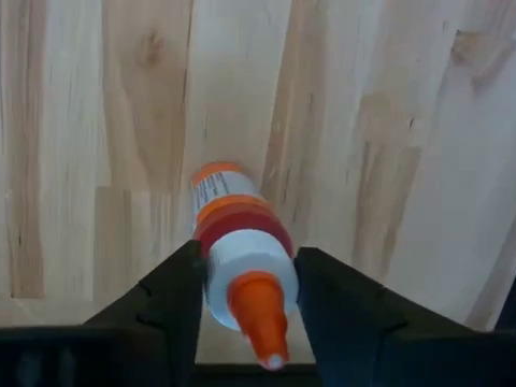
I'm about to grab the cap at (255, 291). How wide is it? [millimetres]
11 mm, roughly.
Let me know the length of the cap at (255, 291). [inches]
That's around 0.9 in.
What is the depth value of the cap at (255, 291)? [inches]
Roughly 3.4 in from the viewpoint.
